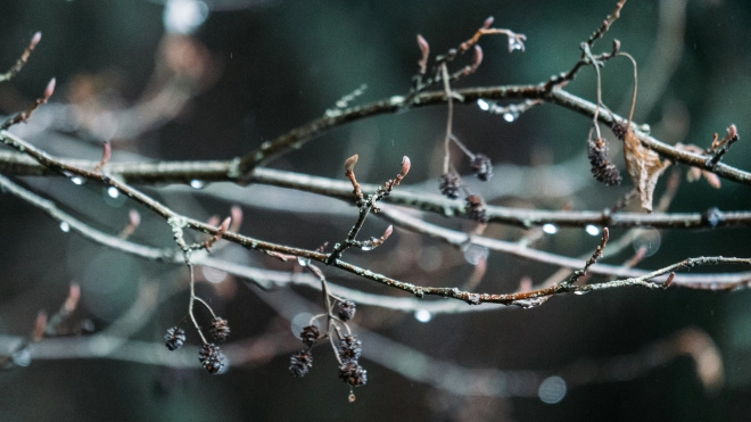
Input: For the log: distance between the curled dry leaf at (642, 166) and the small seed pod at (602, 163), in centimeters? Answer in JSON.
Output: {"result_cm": 1.3}
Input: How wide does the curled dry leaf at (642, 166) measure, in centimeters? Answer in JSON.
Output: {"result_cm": 1.3}
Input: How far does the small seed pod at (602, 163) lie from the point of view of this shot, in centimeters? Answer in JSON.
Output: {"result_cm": 26.3}
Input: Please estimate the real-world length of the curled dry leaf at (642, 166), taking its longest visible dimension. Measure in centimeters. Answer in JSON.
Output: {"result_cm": 2.8}
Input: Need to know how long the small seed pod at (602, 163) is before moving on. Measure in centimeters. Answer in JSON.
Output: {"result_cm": 1.7}
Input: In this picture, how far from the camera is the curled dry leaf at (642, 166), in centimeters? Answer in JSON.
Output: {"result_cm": 26.2}
